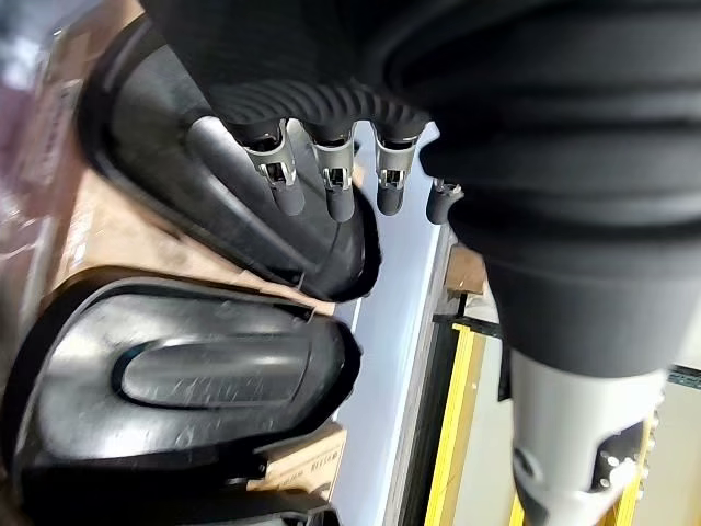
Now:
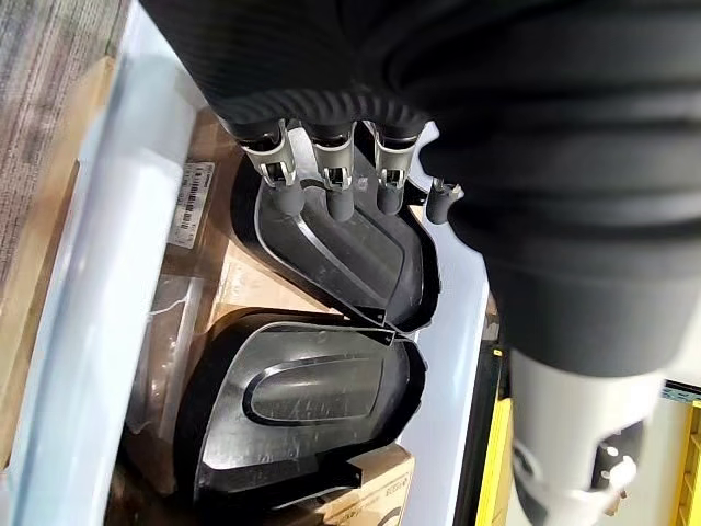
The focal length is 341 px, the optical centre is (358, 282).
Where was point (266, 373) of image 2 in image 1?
[147, 346]
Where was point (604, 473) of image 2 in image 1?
on the gripper
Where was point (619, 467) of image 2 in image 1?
on the gripper
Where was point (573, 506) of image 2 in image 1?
on the gripper
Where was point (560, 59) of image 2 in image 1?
on the gripper
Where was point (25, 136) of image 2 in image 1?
out of view
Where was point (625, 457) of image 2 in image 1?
on the gripper
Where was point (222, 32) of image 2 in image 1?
on the gripper
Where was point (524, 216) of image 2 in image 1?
on the gripper
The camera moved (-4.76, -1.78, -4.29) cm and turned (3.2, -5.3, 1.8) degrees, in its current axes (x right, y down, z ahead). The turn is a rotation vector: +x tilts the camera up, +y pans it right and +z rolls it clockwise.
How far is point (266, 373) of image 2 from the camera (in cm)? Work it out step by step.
In image 1: (147, 346)
Lens distortion: small
With the camera's turn undone = (147, 346) rotated by (-3.2, 5.3, -1.8) degrees = (188, 368)
Disparity in x = 188 - 266 = -78 px
Pixels from centre = 188 - 358 = -170 px
Depth = (focal length × move right - pixels from centre × move ahead) / disparity = (341 × (-4.76) - (-170) × (-4.29)) / (-78) = (-1623.16 - 729.3) / (-78) = -2352.46 / (-78) = 30.2 cm
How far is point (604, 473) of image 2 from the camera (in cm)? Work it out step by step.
In image 1: it moves with the camera, so can't triangulate
Estimated depth ≈ 6.2 cm
